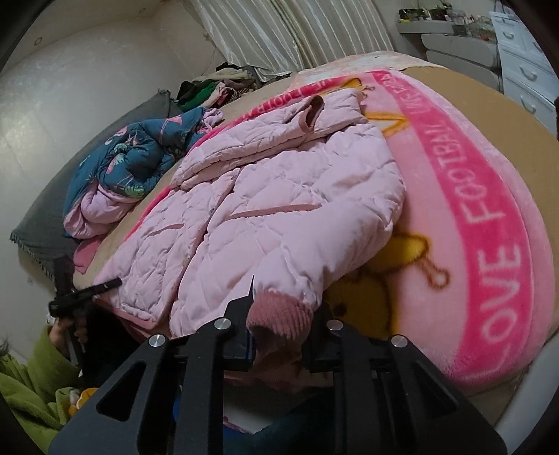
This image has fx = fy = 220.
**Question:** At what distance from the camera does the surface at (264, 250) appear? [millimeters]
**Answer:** 208 mm

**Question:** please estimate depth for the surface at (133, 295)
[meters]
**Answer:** 0.305 m

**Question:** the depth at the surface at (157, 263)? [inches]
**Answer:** 12.2 in

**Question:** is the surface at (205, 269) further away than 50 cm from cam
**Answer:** No

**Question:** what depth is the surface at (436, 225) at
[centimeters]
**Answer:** 17.1 cm

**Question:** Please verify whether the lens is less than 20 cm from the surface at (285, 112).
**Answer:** No

